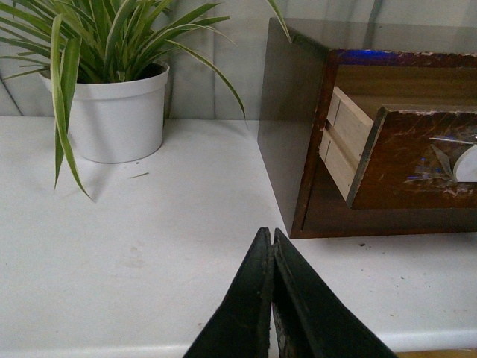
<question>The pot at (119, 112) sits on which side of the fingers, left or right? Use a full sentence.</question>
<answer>To bring the tool in line with the pot at (119, 112), nudge it left.</answer>
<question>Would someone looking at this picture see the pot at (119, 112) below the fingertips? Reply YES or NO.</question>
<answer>NO.</answer>
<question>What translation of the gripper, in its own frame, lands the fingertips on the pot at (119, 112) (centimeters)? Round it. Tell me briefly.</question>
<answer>Shift 17 centimeters left, 5 centimeters down and 33 centimeters forward.</answer>
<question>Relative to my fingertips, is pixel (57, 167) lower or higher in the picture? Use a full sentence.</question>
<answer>Pixel (57, 167) is higher in the picture.</answer>
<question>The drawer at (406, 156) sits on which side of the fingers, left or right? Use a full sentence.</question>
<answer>To bring the tool in line with the drawer at (406, 156), nudge it right.</answer>
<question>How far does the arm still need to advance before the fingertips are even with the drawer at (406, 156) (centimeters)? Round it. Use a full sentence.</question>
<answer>Along the tool axis, the drawer at (406, 156) sits beyond the tool tip by 9 centimeters.</answer>
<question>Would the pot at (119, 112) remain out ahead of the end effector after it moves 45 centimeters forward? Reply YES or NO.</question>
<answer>NO</answer>
